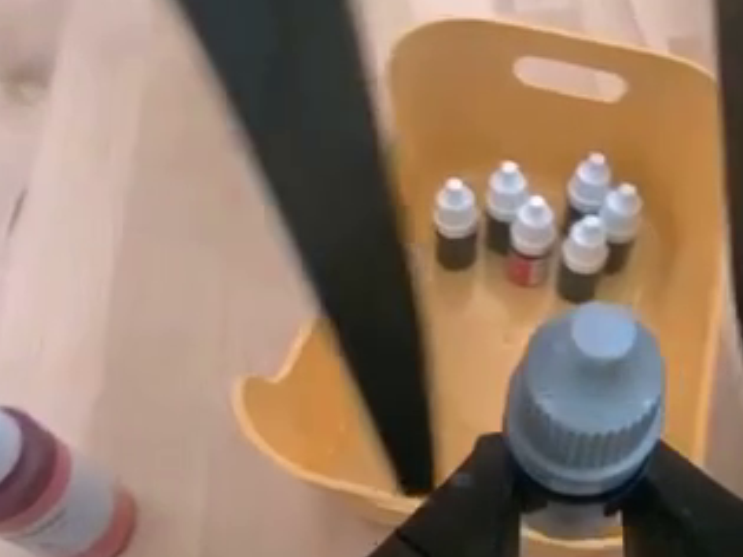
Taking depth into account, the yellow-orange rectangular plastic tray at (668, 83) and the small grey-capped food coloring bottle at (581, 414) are twenty-seven centimetres apart.
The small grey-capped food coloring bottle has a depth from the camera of eight centimetres.
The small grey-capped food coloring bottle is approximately two centimetres in width.
